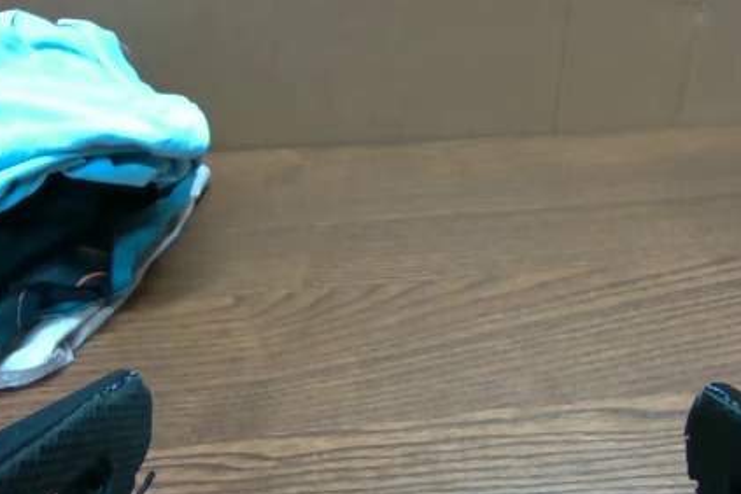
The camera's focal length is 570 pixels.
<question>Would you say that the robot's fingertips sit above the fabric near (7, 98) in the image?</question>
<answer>No</answer>
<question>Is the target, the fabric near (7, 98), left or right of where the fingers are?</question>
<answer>Left</answer>
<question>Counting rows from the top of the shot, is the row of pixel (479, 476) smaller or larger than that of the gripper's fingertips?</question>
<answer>Larger</answer>
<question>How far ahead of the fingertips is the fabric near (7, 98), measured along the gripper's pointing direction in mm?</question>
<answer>237mm</answer>
